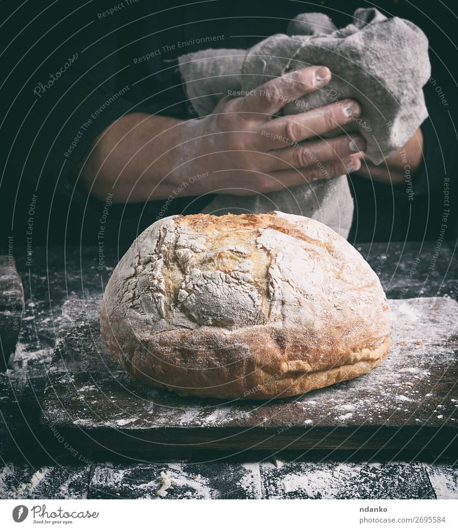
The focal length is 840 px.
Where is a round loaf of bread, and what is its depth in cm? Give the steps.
Position in the image: (245, 306)
Opposite edges: (102, 304), (387, 311)
Apparent size = √((387 − 102)² + (311 − 304)²) = 285 px
Actual size ≈ 23.4 cm
Distance = focal length × actual size / apparent size = 840 × 23.4 / 285 = 69.0 cm
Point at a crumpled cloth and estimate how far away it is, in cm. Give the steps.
Position in the image: (357, 75)
Opposite edges: (199, 115), (428, 60)
Apparent size = √((428 − 199)² + (115 − 60)²) = 236 px
Actual size ≈ 23.1 cm
Distance = focal length × actual size / apparent size = 840 × 23.1 / 236 = 82.2 cm
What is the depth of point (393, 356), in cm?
74.6
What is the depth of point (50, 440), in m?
0.678
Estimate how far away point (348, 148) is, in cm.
85.3
